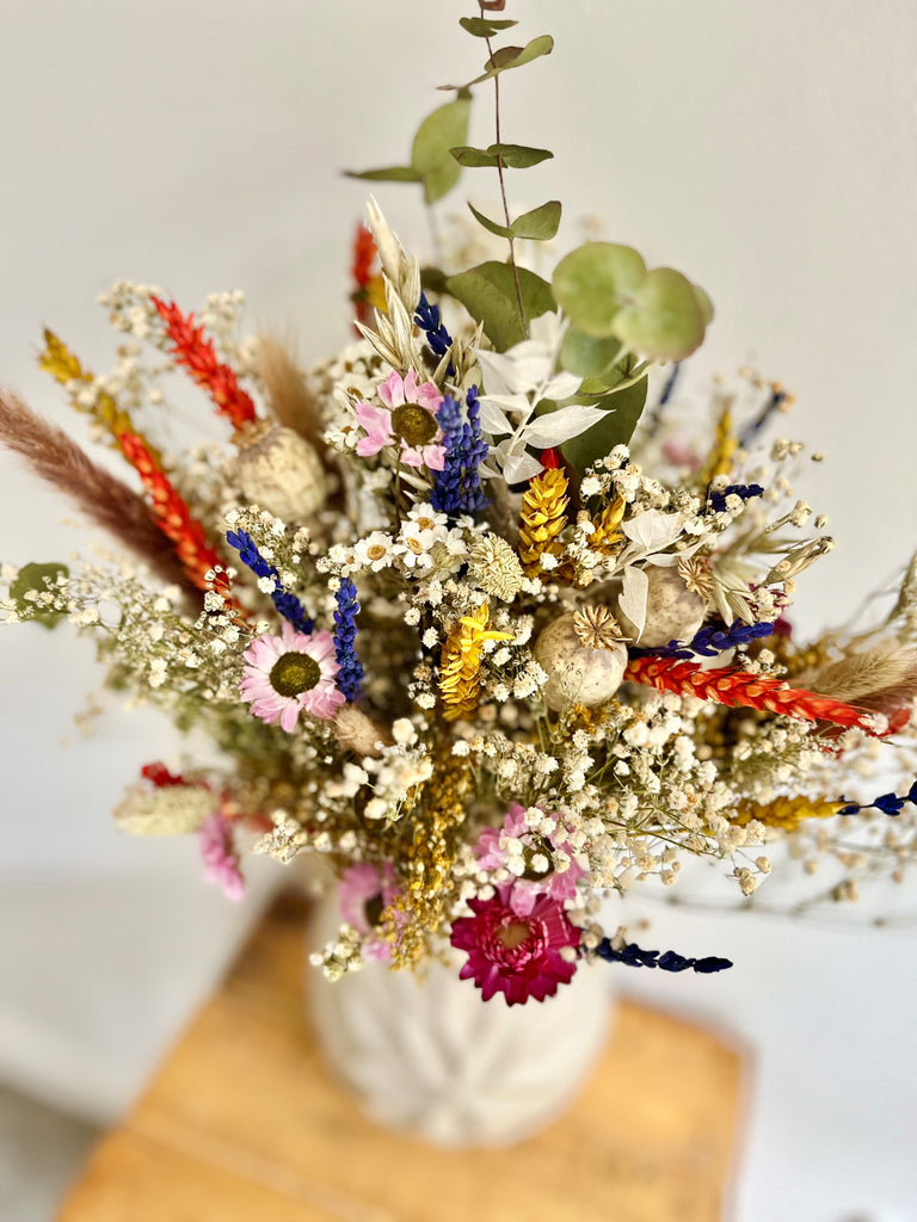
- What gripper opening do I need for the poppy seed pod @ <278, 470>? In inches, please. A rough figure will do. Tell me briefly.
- 1 inch
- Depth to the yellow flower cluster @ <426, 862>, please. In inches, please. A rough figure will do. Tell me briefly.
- About 14 inches.
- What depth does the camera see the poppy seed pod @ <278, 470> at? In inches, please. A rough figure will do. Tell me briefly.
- I'd say 15 inches.
